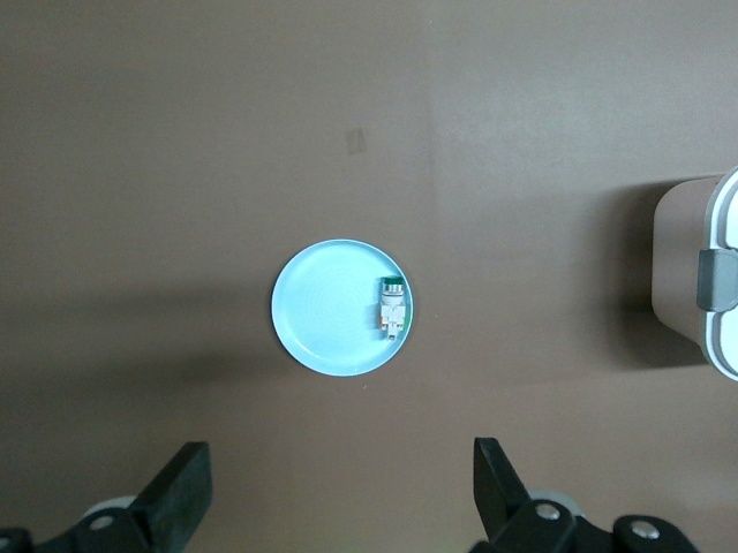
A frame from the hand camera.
[INFO] the plate seen at (328, 316) depth estimate: 600 mm.
[INFO] Euclidean distance the spot at (144, 468) to the plate seen at (328, 316): 351 mm.
[INFO] range to the component seen at (393, 311): 569 mm.
[INFO] the spot at (196, 154) → the component seen at (393, 311) length: 319 mm.
[INFO] the spot at (349, 469) distance from the spot at (361, 125): 477 mm.
[INFO] the spot at (349, 469) vs the spot at (391, 118) closest: The spot at (391, 118).
[INFO] the spot at (361, 125) depth value: 560 mm.
